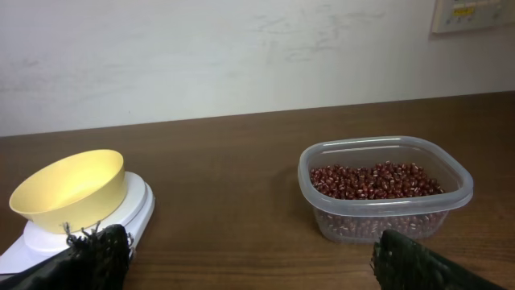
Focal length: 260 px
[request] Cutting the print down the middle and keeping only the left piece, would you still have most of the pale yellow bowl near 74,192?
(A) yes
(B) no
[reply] (A) yes
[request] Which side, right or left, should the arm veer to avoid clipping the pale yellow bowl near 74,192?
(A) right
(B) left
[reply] (A) right
